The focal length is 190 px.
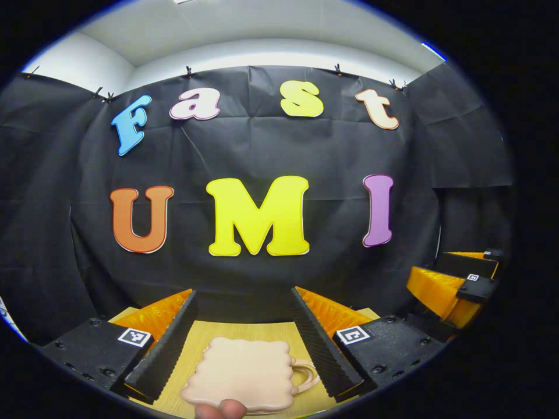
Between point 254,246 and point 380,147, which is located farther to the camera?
point 380,147

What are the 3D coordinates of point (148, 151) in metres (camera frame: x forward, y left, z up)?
(0.531, 0.480, 0.258)

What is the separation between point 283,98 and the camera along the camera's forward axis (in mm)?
615

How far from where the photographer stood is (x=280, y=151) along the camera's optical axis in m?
0.596

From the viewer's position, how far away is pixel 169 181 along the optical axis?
1.783ft

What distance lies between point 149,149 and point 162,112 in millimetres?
199

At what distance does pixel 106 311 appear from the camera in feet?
1.393

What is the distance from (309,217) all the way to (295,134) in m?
0.335

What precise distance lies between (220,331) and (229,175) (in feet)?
2.067

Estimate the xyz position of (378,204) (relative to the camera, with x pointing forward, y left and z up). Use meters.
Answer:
(0.625, -0.374, 0.022)

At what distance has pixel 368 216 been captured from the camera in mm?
620

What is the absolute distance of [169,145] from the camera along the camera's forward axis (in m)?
0.544

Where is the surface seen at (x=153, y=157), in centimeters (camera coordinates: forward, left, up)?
(53.5, 45.1, 22.1)

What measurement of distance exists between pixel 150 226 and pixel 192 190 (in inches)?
8.48

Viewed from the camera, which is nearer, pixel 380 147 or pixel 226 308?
pixel 226 308

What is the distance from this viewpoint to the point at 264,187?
580 millimetres

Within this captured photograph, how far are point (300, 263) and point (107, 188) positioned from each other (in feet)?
2.671

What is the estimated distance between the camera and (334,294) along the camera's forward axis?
0.592 meters

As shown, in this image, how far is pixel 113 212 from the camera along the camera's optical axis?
0.499 m

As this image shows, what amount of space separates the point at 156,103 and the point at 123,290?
3.047 feet
